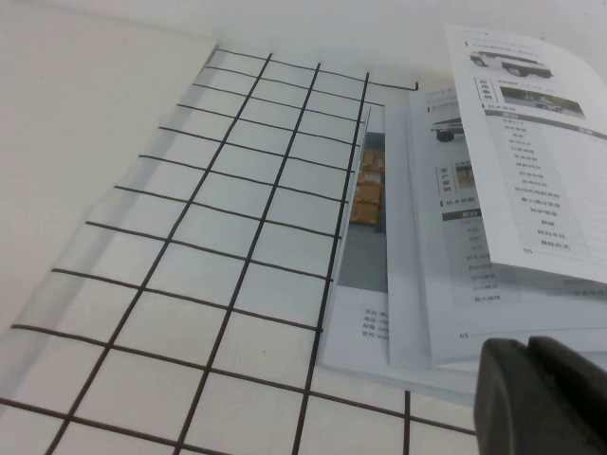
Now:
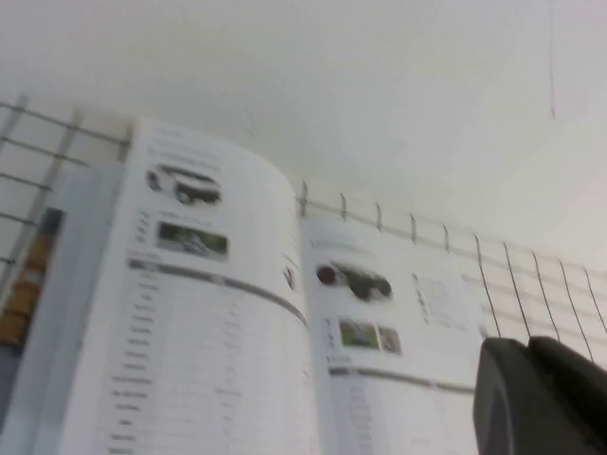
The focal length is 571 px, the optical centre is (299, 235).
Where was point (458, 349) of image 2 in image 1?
out of view
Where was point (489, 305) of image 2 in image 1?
out of view
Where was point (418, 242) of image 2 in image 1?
out of view
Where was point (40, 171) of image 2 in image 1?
[353, 112]
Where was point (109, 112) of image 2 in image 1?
[405, 62]
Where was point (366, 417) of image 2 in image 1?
out of view
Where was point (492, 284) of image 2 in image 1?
out of view
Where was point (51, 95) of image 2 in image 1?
[352, 54]
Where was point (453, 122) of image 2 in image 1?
out of view
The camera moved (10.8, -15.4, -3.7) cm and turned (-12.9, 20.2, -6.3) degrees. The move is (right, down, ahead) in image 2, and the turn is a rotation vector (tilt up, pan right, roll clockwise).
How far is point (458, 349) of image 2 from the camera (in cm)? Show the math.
Match in image 1: out of view, so can't triangulate
Depth ≈ 57.3 cm
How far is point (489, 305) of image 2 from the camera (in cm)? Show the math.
Match in image 1: out of view, so can't triangulate
Depth ≈ 66.0 cm
